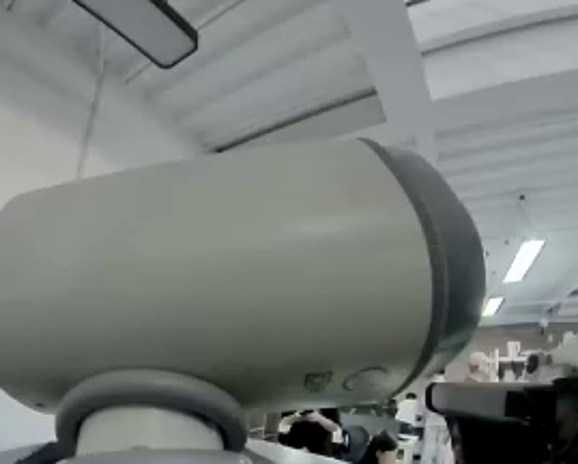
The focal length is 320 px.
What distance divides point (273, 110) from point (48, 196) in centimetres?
209.9

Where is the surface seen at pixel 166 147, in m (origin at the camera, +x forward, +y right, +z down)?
(1.864, -0.696, -0.533)

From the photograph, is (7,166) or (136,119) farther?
(136,119)

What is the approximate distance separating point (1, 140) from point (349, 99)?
182.2cm

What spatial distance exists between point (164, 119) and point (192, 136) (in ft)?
0.893

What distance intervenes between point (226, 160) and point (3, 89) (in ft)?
4.884

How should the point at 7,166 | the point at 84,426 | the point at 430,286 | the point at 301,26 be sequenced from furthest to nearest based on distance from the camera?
the point at 301,26 → the point at 7,166 → the point at 430,286 → the point at 84,426

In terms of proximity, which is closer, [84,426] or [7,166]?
[84,426]

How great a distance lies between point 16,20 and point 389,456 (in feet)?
10.880

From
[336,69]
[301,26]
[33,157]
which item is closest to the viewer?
[33,157]

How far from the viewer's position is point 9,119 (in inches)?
37.40

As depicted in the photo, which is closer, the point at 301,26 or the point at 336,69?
the point at 301,26

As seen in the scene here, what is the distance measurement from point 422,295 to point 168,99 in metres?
2.074

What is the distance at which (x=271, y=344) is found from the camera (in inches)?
3.27

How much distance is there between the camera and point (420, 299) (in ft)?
0.295

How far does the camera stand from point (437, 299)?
0.091 metres

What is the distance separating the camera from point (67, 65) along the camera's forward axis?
4.193 ft

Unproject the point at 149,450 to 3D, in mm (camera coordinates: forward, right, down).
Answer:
(61, -29, 52)

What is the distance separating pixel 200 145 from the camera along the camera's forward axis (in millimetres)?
2232

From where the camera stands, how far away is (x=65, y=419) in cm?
6.5

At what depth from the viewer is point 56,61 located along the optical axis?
1.223 m

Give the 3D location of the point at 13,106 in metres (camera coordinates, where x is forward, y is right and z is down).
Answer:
(0.975, -1.040, -0.581)

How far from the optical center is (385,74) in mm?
1641
